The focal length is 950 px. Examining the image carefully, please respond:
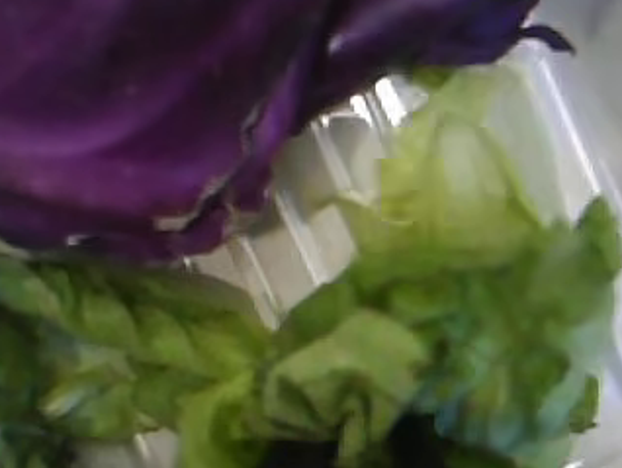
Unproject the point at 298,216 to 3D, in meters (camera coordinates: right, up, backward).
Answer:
(-0.002, 0.003, -0.174)

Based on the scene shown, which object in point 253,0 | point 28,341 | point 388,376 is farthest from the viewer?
point 28,341

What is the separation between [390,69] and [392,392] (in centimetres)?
6.6

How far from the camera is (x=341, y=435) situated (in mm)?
106

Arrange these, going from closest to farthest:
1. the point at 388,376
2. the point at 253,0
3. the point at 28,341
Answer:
the point at 388,376 → the point at 253,0 → the point at 28,341

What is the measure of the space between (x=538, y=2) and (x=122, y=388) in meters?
0.097

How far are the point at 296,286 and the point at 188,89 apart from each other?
2.03 inches

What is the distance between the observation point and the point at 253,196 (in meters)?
0.145

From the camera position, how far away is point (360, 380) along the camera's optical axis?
105mm

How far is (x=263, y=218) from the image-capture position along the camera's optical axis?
0.573 feet

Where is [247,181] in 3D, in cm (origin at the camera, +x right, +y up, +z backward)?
(-0.9, 0.8, -14.3)

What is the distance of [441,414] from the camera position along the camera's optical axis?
0.369ft

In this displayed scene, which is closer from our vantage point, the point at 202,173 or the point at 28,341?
the point at 202,173

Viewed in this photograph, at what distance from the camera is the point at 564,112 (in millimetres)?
170

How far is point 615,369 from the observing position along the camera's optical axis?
7.04 inches

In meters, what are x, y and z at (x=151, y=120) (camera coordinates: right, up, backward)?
(-0.023, 0.016, -0.136)

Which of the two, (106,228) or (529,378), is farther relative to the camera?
(106,228)

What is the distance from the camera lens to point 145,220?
14.0cm

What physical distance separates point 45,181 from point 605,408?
0.110 metres

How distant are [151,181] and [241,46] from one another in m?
0.023

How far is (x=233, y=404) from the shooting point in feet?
0.366

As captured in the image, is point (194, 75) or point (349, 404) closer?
point (349, 404)

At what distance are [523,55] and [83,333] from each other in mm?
89
